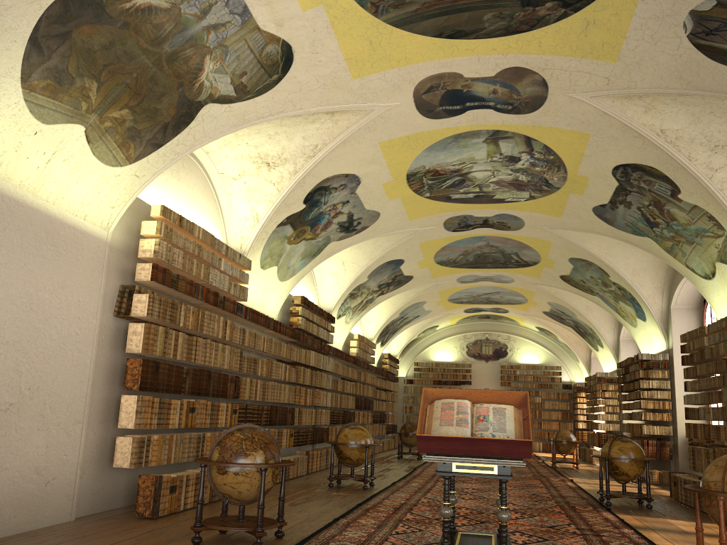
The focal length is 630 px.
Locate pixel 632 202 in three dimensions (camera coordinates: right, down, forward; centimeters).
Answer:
(619, -190, 1446)

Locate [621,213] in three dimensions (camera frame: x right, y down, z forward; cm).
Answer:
(631, -174, 1539)

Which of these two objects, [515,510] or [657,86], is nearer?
[657,86]

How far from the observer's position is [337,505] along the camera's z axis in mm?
11360

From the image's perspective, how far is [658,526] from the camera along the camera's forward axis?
416 inches

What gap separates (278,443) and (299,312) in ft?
12.3

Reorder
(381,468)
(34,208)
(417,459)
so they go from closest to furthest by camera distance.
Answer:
(34,208), (381,468), (417,459)

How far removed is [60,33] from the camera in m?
7.17

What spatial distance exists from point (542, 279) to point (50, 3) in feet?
69.4

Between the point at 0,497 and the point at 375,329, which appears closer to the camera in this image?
the point at 0,497

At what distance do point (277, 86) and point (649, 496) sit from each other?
10673 millimetres

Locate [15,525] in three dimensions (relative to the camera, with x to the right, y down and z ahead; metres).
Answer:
(-4.27, 2.95, 7.73)

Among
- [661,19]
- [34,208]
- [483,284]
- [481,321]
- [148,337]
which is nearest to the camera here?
[34,208]

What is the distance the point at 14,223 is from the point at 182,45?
3.17 metres

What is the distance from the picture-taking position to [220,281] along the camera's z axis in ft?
40.3

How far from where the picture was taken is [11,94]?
7.15 m

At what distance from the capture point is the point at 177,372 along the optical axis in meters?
10.5

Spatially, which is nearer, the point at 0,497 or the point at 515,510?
the point at 0,497

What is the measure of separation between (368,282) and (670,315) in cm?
978

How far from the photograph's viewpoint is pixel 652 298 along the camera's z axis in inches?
767

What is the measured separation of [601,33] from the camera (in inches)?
366

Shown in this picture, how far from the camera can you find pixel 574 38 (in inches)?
377

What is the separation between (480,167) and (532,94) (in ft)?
11.9
